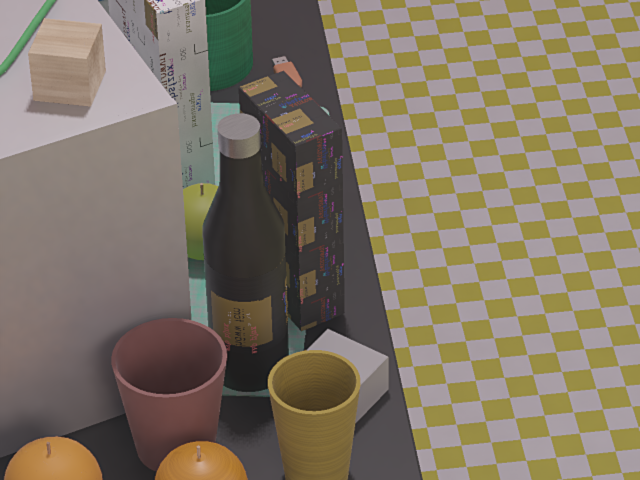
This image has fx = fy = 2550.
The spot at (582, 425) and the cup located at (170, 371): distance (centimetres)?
111 centimeters
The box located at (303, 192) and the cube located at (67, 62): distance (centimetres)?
24 centimeters
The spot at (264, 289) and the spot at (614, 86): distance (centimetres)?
160 centimeters
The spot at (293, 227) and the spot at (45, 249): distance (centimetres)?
22 centimeters
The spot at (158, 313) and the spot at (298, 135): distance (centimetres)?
17 centimeters
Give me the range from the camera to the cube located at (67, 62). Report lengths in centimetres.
173 centimeters
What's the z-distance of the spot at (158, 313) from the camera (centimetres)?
186 centimeters
